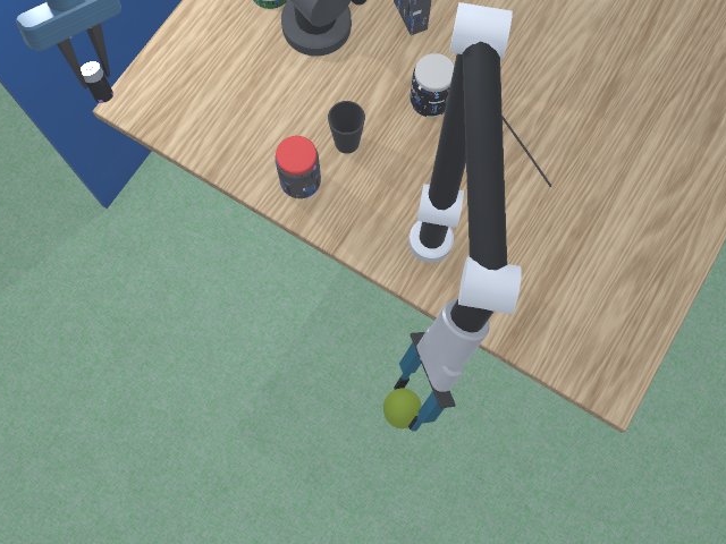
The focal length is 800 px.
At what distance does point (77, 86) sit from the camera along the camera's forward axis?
2.04 metres

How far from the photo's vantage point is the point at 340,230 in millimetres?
1530

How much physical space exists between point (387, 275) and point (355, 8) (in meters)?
0.59

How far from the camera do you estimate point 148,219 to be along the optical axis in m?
2.52

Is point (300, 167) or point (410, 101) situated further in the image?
point (410, 101)

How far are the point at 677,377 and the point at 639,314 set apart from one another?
102.5 centimetres

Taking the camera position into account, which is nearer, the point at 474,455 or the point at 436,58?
the point at 436,58

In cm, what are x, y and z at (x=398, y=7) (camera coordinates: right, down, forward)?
(7.4, -55.0, 165.8)

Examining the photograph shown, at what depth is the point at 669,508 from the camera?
2279mm

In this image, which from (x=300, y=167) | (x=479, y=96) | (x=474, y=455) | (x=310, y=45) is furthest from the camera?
(x=474, y=455)

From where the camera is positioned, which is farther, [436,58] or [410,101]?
[410,101]

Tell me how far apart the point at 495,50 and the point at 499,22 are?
0.03m

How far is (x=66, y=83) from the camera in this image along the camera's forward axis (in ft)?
6.54

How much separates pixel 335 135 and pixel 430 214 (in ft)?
0.96

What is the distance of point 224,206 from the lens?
2.54 m

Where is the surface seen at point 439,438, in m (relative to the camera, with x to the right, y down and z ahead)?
(0.223, 0.485, 2.331)

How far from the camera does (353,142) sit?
1.52 meters

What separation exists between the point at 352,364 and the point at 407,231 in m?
0.94

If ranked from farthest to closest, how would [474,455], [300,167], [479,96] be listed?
[474,455] > [300,167] > [479,96]

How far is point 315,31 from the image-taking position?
1.60 m

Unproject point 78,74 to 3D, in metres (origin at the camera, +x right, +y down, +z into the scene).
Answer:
(-0.453, -0.315, 1.270)

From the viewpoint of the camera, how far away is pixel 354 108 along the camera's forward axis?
4.938 ft

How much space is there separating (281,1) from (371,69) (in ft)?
0.78
